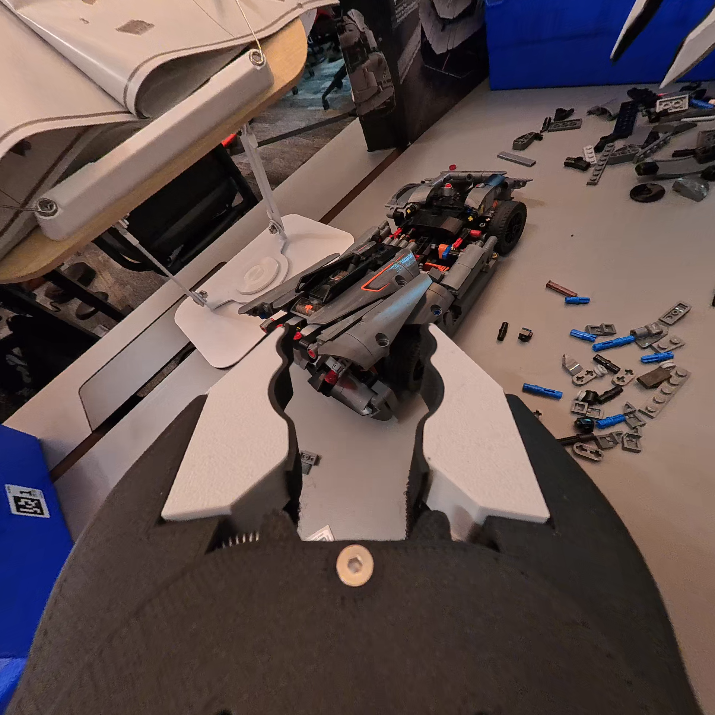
[request] Which is nearer to us in this shot, point (455, 419) or point (664, 336)?
[reply] I'd say point (455, 419).
[request] Which is nearer to us in this shot, point (526, 364) or point (486, 200)?
[reply] I'd say point (526, 364).
[request] Which is nearer to us in this shot, point (638, 221) or point (30, 580)?
[reply] I'd say point (30, 580).
[request] How much is the distance from point (664, 336) to point (528, 337)?
[reply] Looks like 8.3 cm.
[request] What depth would a depth sensor at the camera report for point (528, 337)?
[reply] Approximately 23.0 cm.
[request] So how far is point (638, 221) from point (486, 200)?
[reply] Just about 13.1 cm.
